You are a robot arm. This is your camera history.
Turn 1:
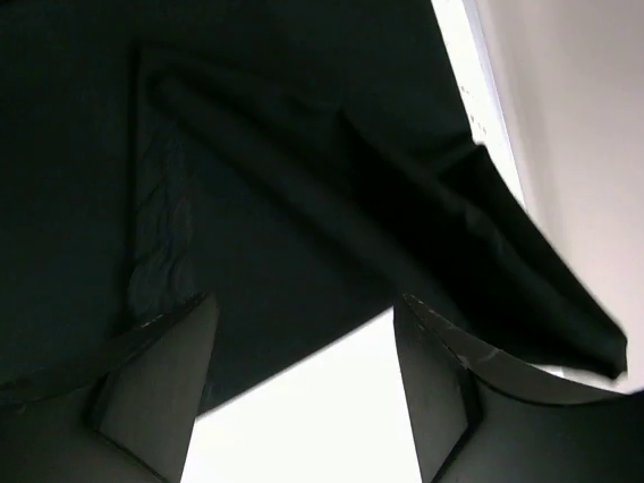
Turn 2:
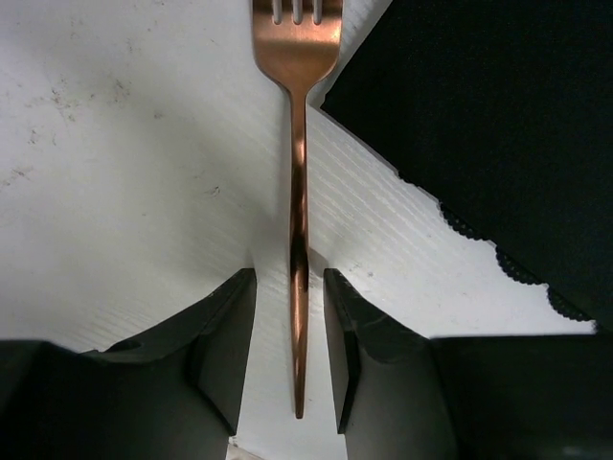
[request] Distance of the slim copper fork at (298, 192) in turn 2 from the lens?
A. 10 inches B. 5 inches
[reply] B. 5 inches
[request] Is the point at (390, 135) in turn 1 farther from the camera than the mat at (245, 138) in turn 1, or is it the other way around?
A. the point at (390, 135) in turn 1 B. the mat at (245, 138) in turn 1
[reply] A. the point at (390, 135) in turn 1
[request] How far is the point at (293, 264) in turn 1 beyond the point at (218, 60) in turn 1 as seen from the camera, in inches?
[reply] 2 inches
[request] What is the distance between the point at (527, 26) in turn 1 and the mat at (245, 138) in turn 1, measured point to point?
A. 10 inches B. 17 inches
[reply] A. 10 inches
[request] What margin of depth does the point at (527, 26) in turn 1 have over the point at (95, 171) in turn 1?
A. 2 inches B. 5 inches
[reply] B. 5 inches
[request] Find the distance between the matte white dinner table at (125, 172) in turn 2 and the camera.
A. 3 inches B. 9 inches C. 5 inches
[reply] C. 5 inches
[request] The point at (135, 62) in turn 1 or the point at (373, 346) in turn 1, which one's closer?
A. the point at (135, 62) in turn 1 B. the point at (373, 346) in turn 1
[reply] A. the point at (135, 62) in turn 1
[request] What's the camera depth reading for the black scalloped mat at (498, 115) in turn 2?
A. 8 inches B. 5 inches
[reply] B. 5 inches
